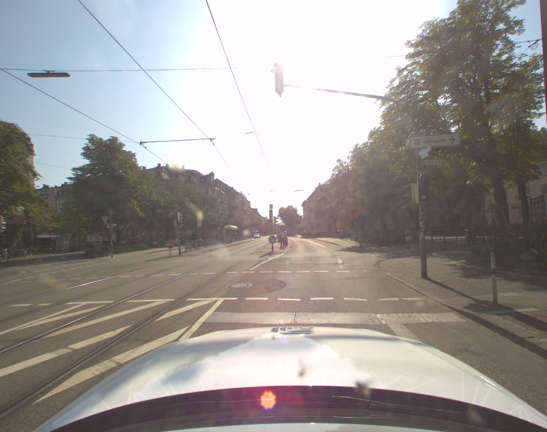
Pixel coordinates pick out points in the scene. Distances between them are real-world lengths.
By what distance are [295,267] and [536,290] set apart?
7.47 m

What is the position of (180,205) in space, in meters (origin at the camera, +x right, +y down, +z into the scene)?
(-15.89, -1.70, 46.07)

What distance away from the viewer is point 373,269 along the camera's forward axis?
9.73 metres

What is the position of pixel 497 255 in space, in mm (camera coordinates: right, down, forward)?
(6823, 1198, 7447)

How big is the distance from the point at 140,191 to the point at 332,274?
31057 mm

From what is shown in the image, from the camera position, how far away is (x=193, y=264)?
14.1m

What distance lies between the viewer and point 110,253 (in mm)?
24362

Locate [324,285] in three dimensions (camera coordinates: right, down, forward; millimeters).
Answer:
(1423, 1890, 7012)

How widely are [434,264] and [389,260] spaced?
2.73m

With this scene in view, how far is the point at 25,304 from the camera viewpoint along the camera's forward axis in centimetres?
669

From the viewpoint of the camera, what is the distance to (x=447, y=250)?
14.6m

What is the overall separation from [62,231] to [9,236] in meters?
6.00

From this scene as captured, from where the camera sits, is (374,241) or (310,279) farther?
(374,241)

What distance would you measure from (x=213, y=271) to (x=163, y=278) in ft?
6.41

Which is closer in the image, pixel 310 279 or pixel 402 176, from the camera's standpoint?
pixel 310 279

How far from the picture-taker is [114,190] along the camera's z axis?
28758mm

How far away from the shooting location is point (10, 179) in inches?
1243

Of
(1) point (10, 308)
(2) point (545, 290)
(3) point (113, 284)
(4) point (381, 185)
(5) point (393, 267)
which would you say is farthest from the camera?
(4) point (381, 185)

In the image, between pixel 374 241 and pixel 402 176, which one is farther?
pixel 374 241

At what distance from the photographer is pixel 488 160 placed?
16.5 meters

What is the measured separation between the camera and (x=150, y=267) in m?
13.5

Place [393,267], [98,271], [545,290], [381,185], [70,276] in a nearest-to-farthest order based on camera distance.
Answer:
[545,290] → [393,267] → [70,276] → [98,271] → [381,185]

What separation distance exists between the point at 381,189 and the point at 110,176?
98.5 feet
